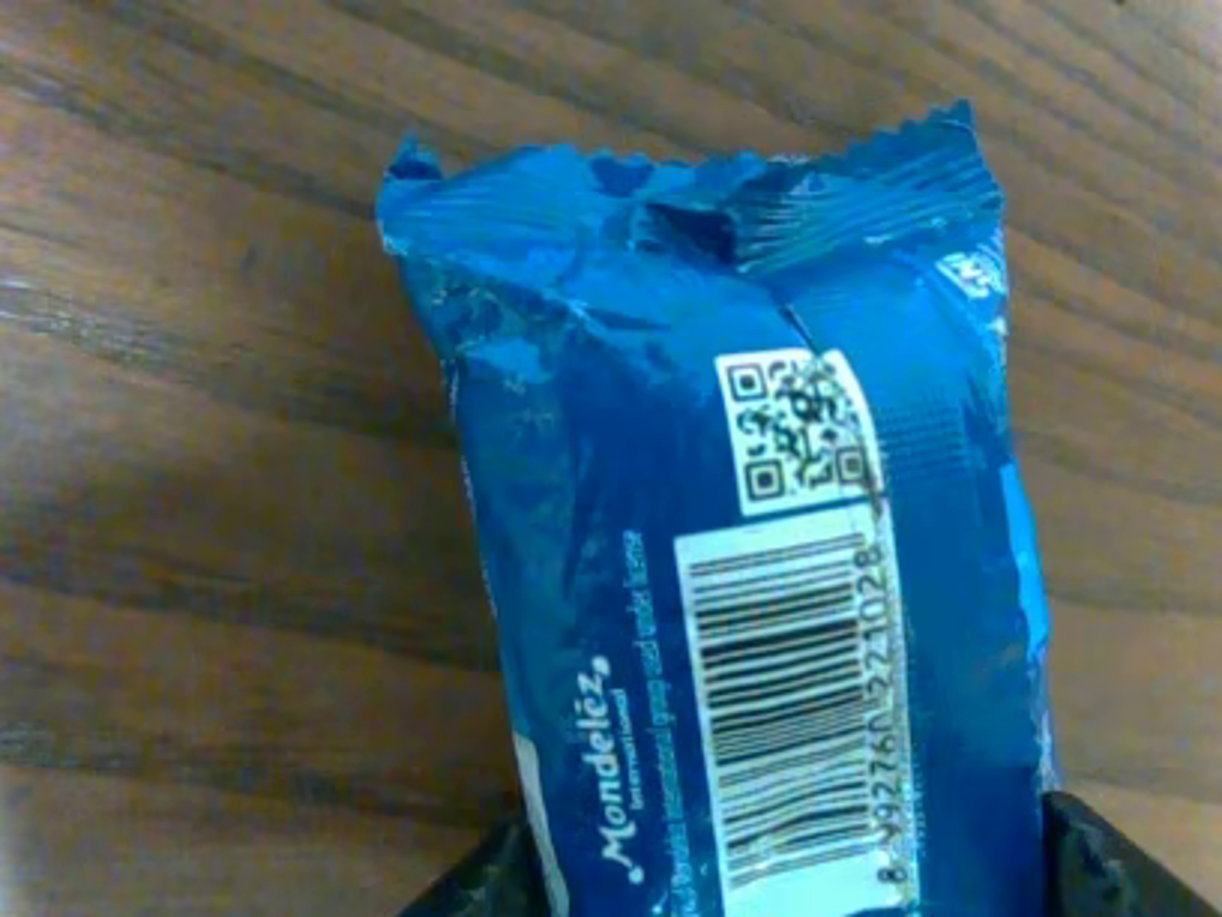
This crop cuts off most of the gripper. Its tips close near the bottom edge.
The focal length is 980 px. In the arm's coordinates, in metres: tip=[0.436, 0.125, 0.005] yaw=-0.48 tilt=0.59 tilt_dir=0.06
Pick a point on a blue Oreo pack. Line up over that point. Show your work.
Blue Oreo pack: at (717, 328)
Going straight down, the gripper lands at: (755, 892)
Gap right in the picture ≈ -0.012 m
Gap up in the picture ≈ 0.053 m
Picture right, in the arm's axes = (cos(yaw), sin(yaw)) = (cos(-0.48), sin(-0.48)) = (0.887, -0.462)
Picture up, in the arm's axes = (-sin(yaw), cos(yaw)) = (0.462, 0.887)
Move = gap right × picture right + gap up × picture up = -0.012 × (0.887, -0.462) + 0.053 × (0.462, 0.887) = (0.014, 0.053) m
Goal = tip + move = (0.436, 0.125) + (0.014, 0.053) = (0.450, 0.178) m
Length of the move = √(0.014² + 0.053²) = 0.055 m
Lined up before moving (within 0.02 m)? 0.055 ≥ 0.02, so no
